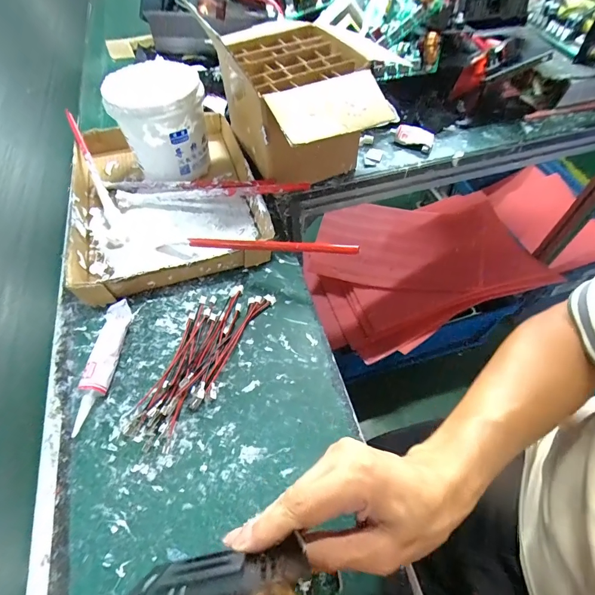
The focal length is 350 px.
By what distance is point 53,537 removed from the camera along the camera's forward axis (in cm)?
29.1

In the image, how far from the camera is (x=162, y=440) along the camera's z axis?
0.327 metres

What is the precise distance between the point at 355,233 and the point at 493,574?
0.872m

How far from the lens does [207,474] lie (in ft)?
1.027

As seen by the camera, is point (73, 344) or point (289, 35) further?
point (289, 35)

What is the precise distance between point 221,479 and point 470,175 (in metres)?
0.580

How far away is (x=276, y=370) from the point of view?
36.4 cm

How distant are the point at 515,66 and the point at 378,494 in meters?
0.621

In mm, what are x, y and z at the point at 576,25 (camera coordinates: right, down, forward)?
(433, -422, 552)

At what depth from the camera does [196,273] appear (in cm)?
42.3

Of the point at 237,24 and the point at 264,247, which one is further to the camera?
the point at 237,24

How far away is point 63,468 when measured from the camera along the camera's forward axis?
31.8cm

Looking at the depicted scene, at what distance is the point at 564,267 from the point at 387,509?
115.4 cm

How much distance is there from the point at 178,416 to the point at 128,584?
127 mm

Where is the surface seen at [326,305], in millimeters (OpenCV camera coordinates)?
(80, 22, 976)

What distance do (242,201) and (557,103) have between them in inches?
20.81

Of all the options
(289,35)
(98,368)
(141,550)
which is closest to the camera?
(141,550)

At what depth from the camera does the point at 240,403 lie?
34.7cm

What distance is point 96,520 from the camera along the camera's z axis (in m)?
0.295

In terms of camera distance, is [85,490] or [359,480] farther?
[85,490]

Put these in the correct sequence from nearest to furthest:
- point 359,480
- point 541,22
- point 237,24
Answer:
point 359,480, point 541,22, point 237,24

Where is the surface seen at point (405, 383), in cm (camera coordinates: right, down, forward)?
(34.9, 27.8, 114.3)

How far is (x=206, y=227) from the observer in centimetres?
47.7
